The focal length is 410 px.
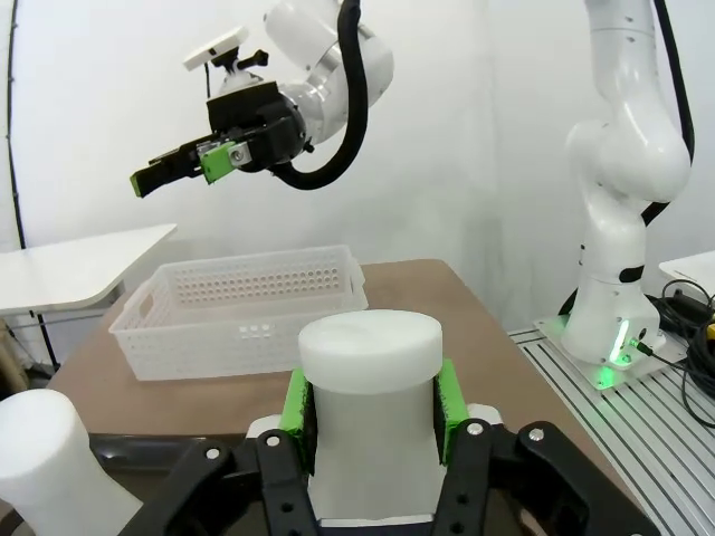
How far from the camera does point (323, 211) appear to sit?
1.292 meters

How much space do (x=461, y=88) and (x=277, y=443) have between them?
1.353 meters

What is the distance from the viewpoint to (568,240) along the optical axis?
1.555 m

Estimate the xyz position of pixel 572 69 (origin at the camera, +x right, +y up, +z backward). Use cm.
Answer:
(81.2, 76.9, -123.8)

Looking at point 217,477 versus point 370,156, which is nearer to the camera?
point 217,477

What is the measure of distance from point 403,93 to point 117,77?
0.915m

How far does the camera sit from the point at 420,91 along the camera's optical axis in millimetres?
1205

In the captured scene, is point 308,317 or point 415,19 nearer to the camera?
point 308,317

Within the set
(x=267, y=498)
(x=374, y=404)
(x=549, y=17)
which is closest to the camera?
(x=267, y=498)

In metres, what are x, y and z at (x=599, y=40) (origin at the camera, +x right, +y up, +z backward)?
(0.371, 0.357, -0.467)

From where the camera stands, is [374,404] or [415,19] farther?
[415,19]

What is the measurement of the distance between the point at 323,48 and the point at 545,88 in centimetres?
118.2

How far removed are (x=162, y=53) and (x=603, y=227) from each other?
1.240m

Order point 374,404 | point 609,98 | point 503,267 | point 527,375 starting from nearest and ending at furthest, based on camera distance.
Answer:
point 374,404, point 527,375, point 609,98, point 503,267

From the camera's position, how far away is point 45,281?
716mm

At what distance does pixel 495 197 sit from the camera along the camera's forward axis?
4.633 feet

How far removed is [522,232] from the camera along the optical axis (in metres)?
1.486

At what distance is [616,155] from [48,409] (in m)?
0.683

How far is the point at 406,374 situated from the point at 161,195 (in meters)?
1.251

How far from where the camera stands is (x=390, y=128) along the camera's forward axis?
123.7 cm

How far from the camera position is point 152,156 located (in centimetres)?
111.4

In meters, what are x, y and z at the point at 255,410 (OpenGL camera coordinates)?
(-0.097, -0.130, -0.363)

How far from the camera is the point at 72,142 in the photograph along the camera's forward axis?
103.9cm
